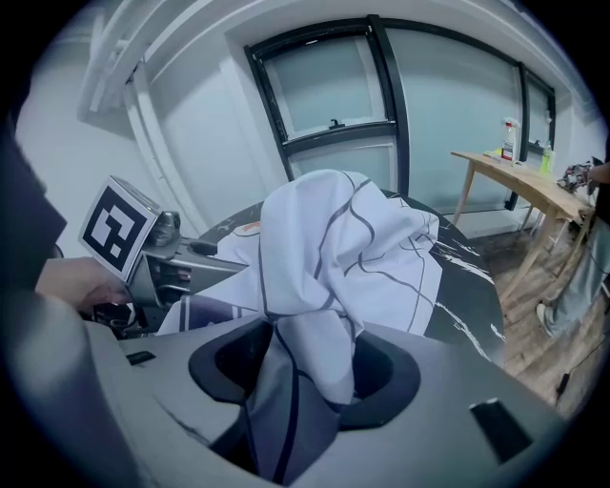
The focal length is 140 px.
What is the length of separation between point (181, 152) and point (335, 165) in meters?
1.208

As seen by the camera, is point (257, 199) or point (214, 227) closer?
point (214, 227)

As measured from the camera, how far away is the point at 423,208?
0.252 m

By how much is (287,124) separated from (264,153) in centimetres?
40.2

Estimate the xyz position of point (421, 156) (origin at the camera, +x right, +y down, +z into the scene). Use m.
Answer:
(0.923, -0.687, 0.839)

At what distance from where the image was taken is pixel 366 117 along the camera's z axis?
78.8 cm

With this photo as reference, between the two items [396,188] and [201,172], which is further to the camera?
[396,188]

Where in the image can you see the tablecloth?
(324, 239)

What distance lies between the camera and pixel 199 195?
1004mm

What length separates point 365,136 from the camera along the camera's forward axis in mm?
839

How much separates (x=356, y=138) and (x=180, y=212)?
4.628ft

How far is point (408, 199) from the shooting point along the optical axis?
289 millimetres

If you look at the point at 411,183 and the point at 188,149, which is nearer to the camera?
the point at 188,149

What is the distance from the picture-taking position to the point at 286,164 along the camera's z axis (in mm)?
1041

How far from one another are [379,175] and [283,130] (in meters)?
0.835

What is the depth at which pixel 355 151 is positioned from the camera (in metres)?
0.945

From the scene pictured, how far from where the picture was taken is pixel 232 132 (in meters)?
0.693

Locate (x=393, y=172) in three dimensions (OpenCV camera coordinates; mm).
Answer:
(718, -582, 983)
